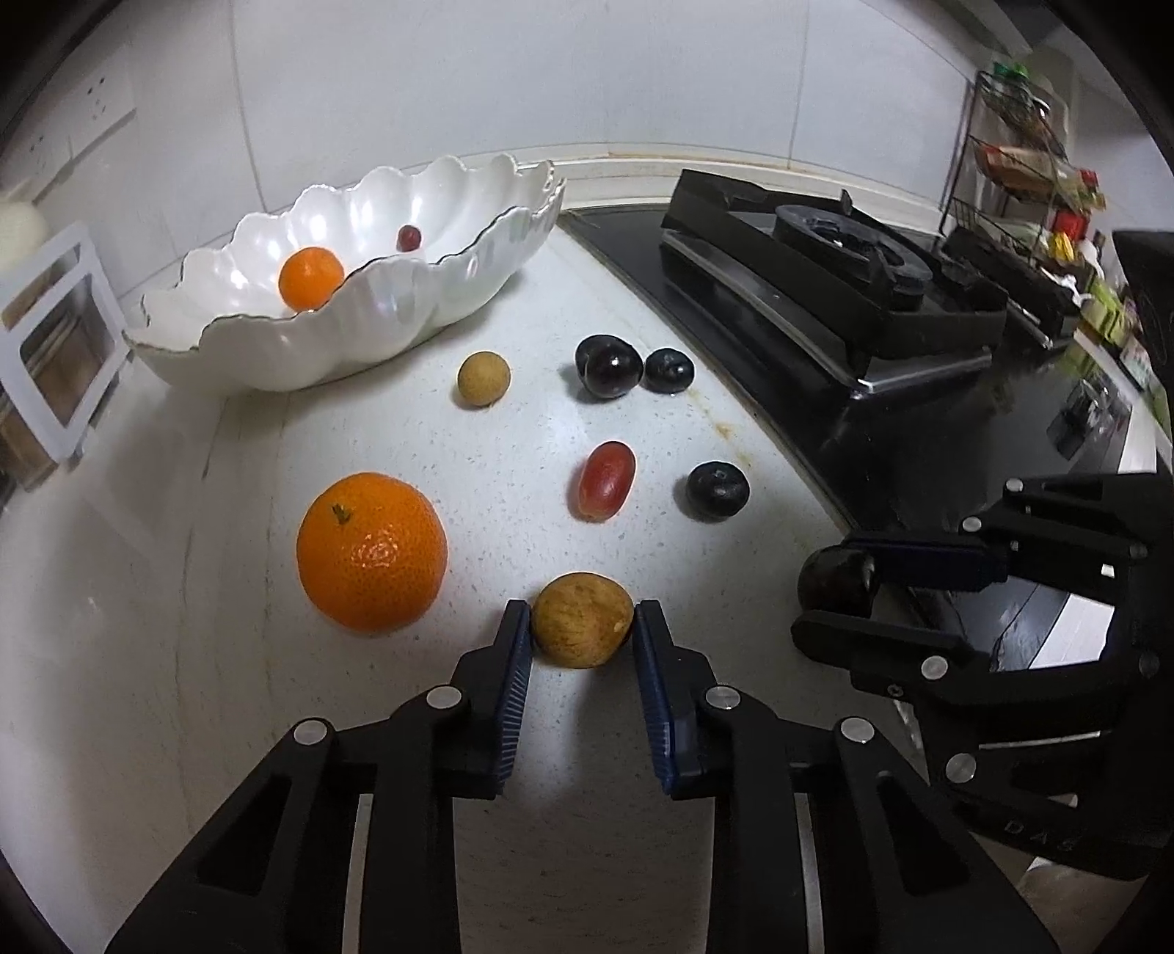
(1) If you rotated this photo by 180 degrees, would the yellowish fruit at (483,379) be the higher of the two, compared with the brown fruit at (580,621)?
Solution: no
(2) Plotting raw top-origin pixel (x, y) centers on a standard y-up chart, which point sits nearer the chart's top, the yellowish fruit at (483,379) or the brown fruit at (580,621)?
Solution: the brown fruit
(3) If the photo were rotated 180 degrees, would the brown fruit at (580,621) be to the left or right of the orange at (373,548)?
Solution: left
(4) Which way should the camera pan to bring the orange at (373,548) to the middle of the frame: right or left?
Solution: left
